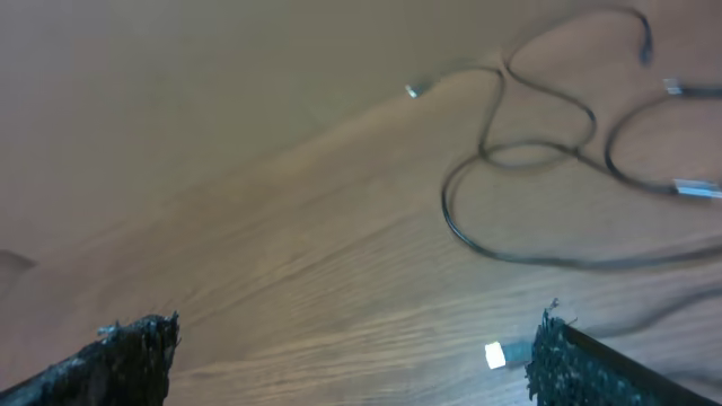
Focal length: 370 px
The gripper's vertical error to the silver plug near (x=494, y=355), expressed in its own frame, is 17.5 centimetres down.
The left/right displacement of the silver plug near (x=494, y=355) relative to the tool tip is 11.4 centimetres to the right.
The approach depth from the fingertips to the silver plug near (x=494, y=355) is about 15.4 centimetres.
